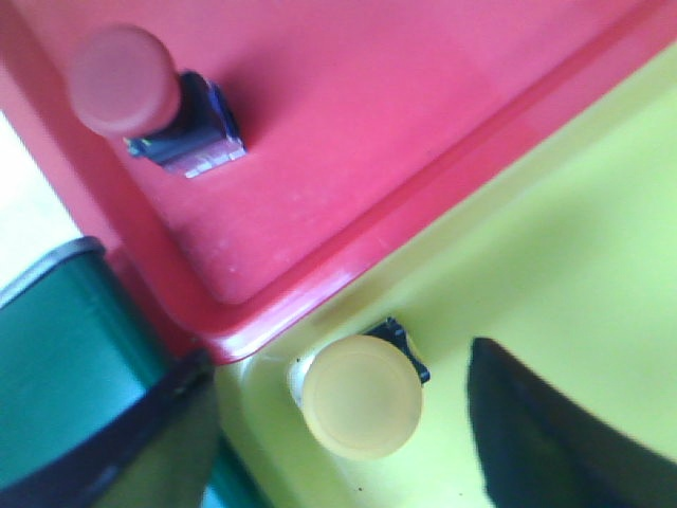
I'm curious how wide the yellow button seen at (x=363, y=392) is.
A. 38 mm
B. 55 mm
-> A
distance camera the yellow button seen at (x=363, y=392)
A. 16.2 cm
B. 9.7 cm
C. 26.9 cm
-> A
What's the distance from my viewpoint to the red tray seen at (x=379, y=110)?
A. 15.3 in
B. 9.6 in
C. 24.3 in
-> B
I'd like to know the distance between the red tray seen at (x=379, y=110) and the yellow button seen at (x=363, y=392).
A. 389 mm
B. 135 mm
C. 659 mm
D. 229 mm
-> B
